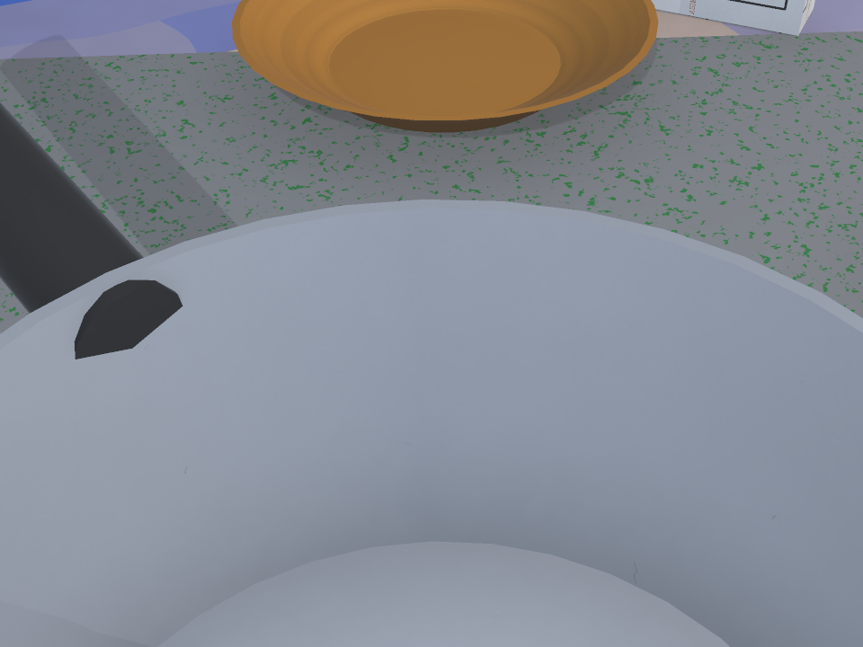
Measured from the camera, the farther of the plate at (443, 55) and the spot at pixel (85, 467) is the plate at (443, 55).
For the spot at pixel (445, 530) versus the spot at pixel (700, 155), closer to the camera is the spot at pixel (445, 530).
Measured from the camera, the spot at pixel (111, 386) is 0.208 m away.
From the viewpoint of this photo, the spot at pixel (101, 477) is 0.215 m away.
Between the spot at pixel (830, 56) and the spot at pixel (256, 205), the one closer to the camera is the spot at pixel (256, 205).
